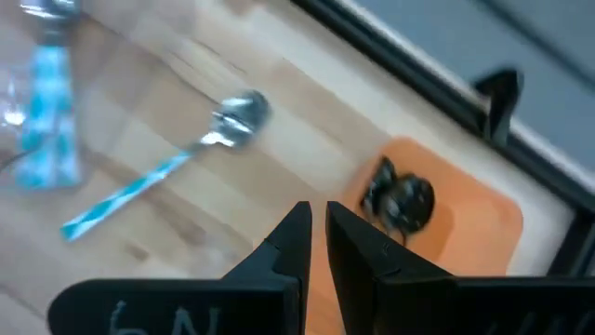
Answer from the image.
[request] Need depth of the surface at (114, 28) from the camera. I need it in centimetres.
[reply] 28.2 centimetres
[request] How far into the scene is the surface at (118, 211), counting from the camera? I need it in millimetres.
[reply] 263 millimetres
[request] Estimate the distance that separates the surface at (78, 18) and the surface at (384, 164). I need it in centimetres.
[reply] 31.6 centimetres
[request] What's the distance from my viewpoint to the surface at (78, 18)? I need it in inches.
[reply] 11.0 inches
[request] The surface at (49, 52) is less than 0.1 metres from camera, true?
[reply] No
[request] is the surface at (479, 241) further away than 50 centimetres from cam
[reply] No
